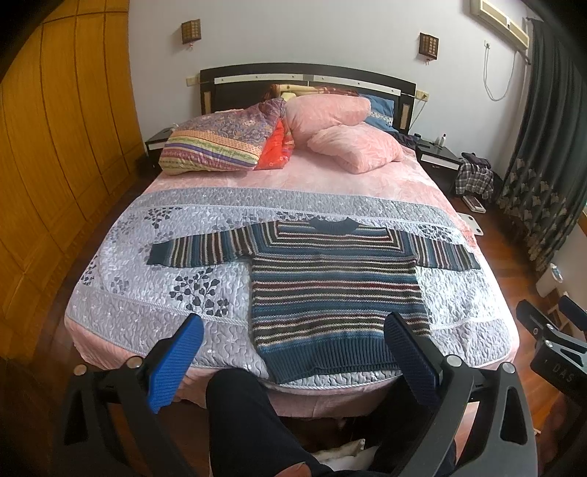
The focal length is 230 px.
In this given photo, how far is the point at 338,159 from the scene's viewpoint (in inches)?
44.98

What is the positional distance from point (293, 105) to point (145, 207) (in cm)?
97.2

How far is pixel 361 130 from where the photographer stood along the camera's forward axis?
3.769 ft

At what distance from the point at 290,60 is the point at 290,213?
157.0 centimetres

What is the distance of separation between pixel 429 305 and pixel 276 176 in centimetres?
88.3

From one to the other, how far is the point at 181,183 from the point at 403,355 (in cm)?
119.6

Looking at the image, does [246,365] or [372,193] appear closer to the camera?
[246,365]

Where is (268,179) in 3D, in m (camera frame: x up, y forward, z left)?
(0.344, 1.055, 0.125)

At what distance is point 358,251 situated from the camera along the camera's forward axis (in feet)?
2.41

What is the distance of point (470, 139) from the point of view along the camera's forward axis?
1.67 metres

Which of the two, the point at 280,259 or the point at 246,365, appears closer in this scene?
the point at 246,365

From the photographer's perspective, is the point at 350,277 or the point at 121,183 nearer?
the point at 350,277

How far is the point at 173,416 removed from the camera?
0.71m

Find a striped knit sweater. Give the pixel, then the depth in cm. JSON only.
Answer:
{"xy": [334, 290], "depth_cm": 62.8}

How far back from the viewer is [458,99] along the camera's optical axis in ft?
4.60

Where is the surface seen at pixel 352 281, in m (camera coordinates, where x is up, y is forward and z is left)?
(-0.095, 0.650, -0.174)

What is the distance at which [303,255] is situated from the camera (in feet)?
2.35

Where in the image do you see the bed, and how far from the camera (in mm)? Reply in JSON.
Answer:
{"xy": [121, 301], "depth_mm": 547}

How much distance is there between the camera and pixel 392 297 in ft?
2.00
